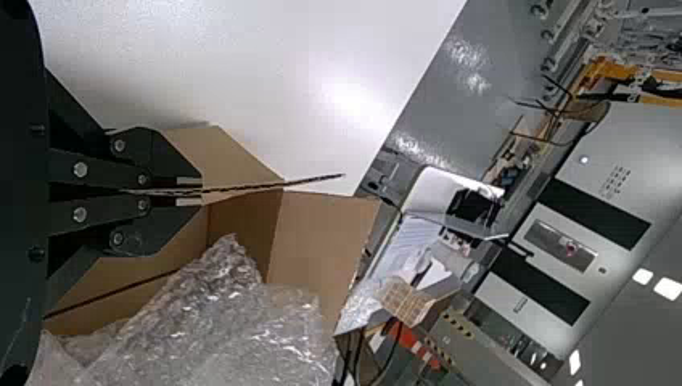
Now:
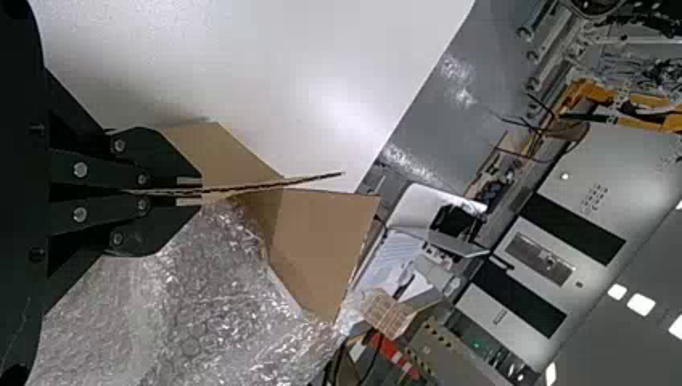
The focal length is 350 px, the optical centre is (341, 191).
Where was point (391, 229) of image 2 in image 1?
[406, 214]
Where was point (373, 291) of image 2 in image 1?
[391, 279]
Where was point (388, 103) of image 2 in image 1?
[398, 77]
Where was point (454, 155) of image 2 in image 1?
[468, 141]
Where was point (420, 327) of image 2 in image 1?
[439, 317]
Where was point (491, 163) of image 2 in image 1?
[506, 148]
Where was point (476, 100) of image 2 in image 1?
[490, 83]
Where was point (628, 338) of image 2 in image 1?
[656, 324]
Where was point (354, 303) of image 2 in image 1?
[371, 290]
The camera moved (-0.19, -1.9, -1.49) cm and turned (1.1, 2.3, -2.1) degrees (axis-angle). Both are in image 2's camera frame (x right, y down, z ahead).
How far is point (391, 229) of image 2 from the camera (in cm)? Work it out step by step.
Match in image 1: (406, 214)
Lens distortion: small
Corrected for the turn = (406, 214) rotated by (-1.1, -2.3, 2.1) degrees = (391, 223)
Parallax in y = 223 − 229 = -6 px, too small to triangulate
Estimated depth ≈ 104.3 cm
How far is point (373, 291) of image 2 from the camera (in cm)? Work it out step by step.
Match in image 1: (391, 279)
Lens distortion: small
Corrected for the turn = (391, 279) rotated by (-1.1, -2.3, 2.1) degrees = (374, 287)
Parallax in y = 287 − 291 = -4 px, too small to triangulate
Estimated depth ≈ 122.7 cm
